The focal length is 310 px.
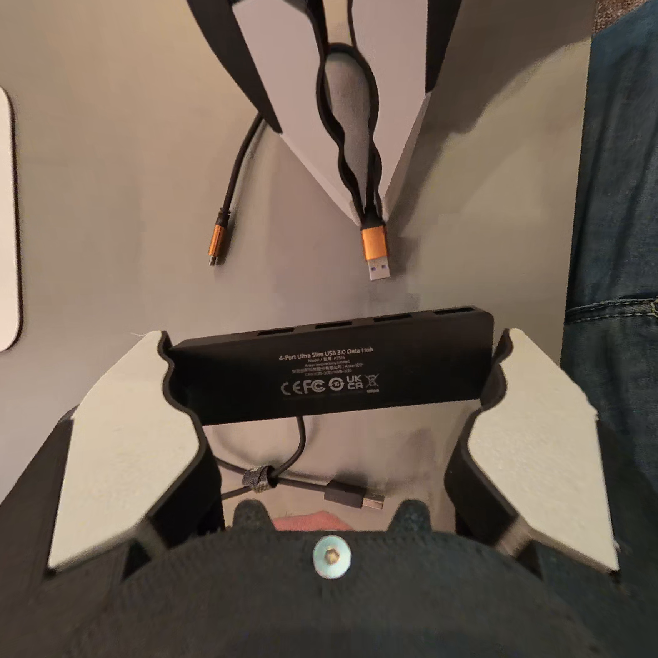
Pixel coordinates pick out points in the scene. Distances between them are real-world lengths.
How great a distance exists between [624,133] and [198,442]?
299mm

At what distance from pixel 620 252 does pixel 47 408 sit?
0.445 metres

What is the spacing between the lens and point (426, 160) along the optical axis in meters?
0.191

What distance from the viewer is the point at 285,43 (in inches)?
4.56

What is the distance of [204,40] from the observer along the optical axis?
0.745 ft

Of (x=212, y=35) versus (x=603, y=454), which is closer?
(x=603, y=454)

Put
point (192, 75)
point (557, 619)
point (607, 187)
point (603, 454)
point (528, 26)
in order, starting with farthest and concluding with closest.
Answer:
point (192, 75) > point (607, 187) > point (528, 26) > point (603, 454) > point (557, 619)

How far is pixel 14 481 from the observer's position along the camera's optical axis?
0.899 feet

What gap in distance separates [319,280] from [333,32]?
0.512ft

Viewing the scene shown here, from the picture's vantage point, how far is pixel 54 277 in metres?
0.261

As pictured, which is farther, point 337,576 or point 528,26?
point 528,26

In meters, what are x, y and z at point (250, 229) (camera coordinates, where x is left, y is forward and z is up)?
(0.055, 0.219, 0.068)

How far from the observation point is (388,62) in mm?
118

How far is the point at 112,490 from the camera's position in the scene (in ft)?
0.202

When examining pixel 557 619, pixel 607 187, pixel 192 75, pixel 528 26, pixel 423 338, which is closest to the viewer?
pixel 557 619

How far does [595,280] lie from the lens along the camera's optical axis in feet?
0.677

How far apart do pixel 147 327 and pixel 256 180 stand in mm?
136

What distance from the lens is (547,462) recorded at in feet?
0.214

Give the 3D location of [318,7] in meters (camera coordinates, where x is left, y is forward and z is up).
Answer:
(0.004, 0.120, 0.117)

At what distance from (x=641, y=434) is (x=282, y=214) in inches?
10.09

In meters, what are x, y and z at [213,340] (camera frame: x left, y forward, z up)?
(0.040, 0.107, -0.005)

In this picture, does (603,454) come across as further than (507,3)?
No

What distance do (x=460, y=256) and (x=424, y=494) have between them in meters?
0.149
